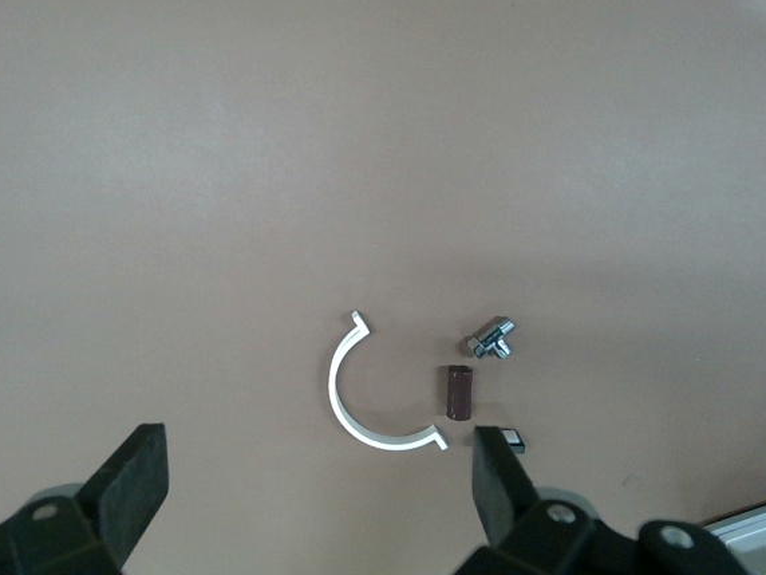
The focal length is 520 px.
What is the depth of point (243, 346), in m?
0.636
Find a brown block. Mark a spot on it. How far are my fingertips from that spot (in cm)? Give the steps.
Where the fingertips would meet: at (319, 455), depth ~ 16.4 cm
Brown block: at (458, 392), depth ~ 61.9 cm
Ahead = object depth - fingertip depth = 61.9 - 16.4 = 45.5 cm
Right of the fingertips ~ 13.7 cm
Down from the fingertips ~ 9.6 cm
Distance = sqrt(ahead**2 + right**2 + down**2) = sqrt(45.5**2 + 13.7**2 + 9.6**2) = 48.5 cm
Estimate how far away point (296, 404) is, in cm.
64.5
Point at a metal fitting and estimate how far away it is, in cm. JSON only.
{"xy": [493, 337], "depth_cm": 61.8}
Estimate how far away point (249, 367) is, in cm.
63.9
